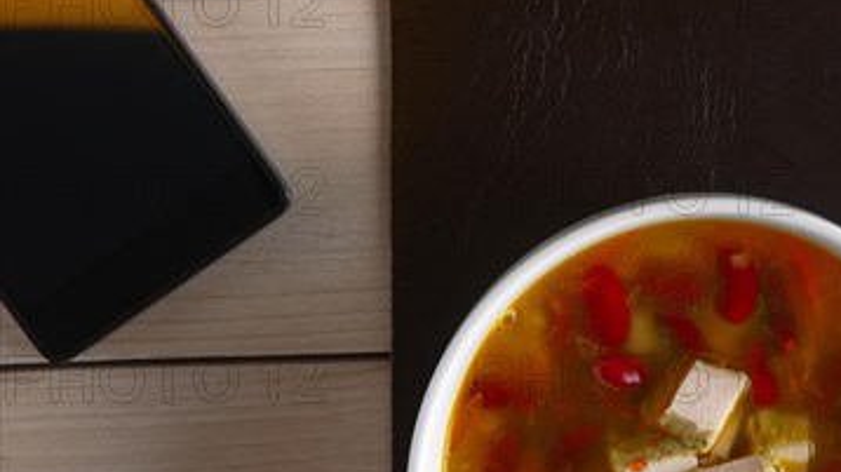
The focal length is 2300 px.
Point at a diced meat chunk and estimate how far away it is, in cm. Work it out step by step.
Pixel: (703, 405)
Endpoints: (677, 437), (729, 369)
Span in pixels = sqrt((729 - 677)^2 + (437 - 369)^2) = 86 px
Actual span: about 1.9 cm
Distance = focal length * actual span / span in pixels = 2300 * 1.9 / 86 = 50.8 cm
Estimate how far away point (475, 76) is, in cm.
56.3
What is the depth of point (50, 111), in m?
0.556
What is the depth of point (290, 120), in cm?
56.6
